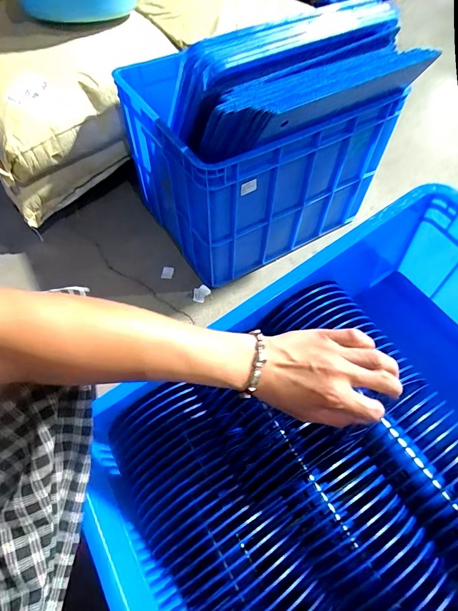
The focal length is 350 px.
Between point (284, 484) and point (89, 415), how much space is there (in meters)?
0.286

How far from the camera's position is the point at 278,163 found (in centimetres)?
76.8

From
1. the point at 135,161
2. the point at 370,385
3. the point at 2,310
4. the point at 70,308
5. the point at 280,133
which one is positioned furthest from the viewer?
the point at 135,161

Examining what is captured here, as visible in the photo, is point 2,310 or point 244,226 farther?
point 244,226

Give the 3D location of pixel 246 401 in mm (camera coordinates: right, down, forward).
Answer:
(27, 148, 528)

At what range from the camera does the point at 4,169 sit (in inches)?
36.26

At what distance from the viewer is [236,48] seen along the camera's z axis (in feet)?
2.078

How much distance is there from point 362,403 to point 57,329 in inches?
10.95

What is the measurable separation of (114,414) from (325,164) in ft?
2.461

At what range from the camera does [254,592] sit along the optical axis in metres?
0.428

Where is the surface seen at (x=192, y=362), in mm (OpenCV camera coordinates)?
(-35, 55, 328)

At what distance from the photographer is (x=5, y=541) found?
0.999 ft

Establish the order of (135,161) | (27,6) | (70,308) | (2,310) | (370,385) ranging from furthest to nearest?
1. (27,6)
2. (135,161)
3. (370,385)
4. (70,308)
5. (2,310)

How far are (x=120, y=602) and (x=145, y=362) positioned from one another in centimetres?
25.5

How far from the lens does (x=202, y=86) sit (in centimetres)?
65.1

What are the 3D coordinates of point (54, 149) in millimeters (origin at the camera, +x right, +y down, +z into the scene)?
(-473, -420, 947)

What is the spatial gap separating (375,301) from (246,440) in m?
0.434

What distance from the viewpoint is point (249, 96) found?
638mm

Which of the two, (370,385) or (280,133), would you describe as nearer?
(370,385)

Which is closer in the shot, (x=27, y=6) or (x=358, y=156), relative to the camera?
(x=358, y=156)

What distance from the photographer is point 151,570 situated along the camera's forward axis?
0.404 metres

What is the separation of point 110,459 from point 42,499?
163 millimetres

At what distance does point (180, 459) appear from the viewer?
1.671 feet
